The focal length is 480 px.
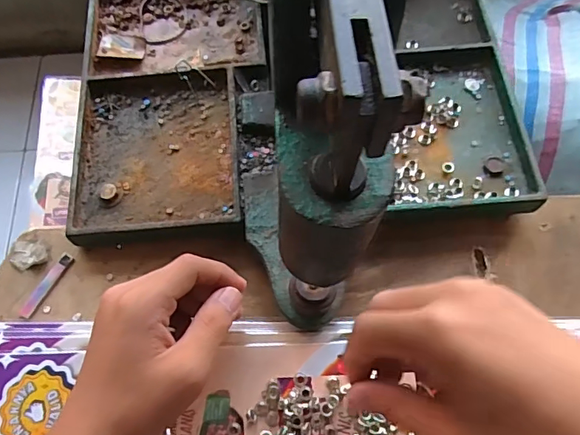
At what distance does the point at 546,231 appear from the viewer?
1.262ft

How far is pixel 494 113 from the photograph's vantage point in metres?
0.40

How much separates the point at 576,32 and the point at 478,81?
0.78 m

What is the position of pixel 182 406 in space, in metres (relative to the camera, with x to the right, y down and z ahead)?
(-0.059, 0.104, 0.259)

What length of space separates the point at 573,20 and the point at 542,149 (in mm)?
287

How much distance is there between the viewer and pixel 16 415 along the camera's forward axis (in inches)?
11.75

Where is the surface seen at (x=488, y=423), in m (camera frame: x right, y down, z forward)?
(0.085, 0.088, 0.211)

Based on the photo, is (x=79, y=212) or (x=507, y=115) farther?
(x=507, y=115)

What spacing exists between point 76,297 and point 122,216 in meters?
0.07

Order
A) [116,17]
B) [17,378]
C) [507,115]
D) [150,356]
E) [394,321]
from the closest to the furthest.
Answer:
[394,321] < [150,356] < [17,378] < [507,115] < [116,17]

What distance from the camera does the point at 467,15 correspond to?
1.451ft

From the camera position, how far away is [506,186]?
1.221ft

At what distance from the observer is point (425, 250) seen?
0.37 meters

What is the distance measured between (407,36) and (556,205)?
192 millimetres

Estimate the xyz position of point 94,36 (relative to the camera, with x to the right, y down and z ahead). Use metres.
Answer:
(-0.180, -0.166, 0.427)

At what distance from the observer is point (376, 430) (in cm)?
29.8

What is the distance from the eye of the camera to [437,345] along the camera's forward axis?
216mm

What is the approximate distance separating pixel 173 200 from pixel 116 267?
0.07 meters

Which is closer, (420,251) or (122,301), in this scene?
(122,301)

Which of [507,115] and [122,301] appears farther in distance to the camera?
[507,115]

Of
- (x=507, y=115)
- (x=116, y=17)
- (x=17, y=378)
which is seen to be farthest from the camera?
(x=116, y=17)

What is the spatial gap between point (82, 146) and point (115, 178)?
1.58 inches

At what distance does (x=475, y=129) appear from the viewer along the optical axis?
15.58 inches
